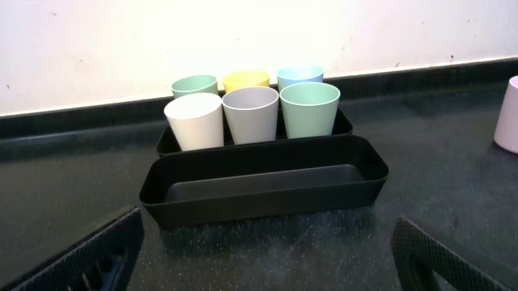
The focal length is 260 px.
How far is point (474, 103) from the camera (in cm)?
47.2
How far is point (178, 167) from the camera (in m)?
0.347
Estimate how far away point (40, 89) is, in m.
0.512
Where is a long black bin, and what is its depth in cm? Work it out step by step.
Location: (259, 198)
Edges: (139, 193), (387, 166)
Span in pixels = sqrt((387 - 139)^2 + (193 - 166)^2) = 249 px
Real span ≈ 27.6 cm
Depth = focal length * real span / span in pixels = 260 * 27.6 / 249 = 28.8 cm
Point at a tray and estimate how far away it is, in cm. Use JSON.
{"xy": [344, 124], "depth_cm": 38.5}
